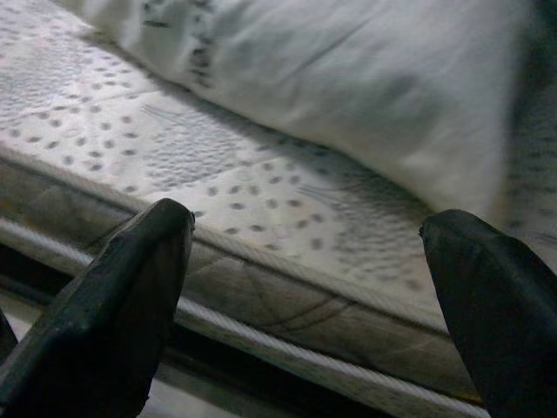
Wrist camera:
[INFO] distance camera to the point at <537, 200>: 247 millimetres
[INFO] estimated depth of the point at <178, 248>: 87 millimetres
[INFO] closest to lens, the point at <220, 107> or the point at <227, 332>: the point at <227, 332>
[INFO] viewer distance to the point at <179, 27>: 230 millimetres
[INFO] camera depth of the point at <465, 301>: 81 millimetres
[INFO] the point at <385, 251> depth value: 227 millimetres
